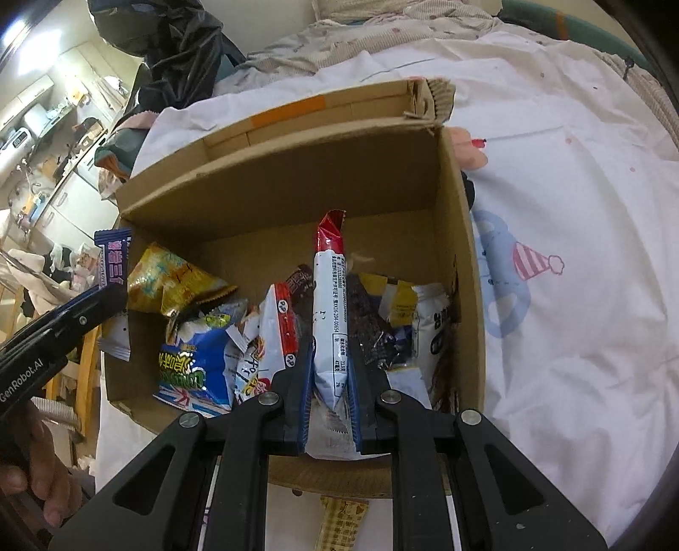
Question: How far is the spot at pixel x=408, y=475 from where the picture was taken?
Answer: 0.045 meters

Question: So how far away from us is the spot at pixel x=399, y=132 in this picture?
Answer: 0.117 meters

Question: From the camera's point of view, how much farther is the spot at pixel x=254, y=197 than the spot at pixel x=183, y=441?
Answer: 0.133 meters

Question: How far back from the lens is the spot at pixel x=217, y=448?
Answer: 0.061 meters

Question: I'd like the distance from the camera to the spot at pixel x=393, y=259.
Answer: 0.203 meters

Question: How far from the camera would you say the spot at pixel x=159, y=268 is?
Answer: 0.188 meters

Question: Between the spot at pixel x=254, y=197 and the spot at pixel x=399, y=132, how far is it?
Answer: 0.117 meters

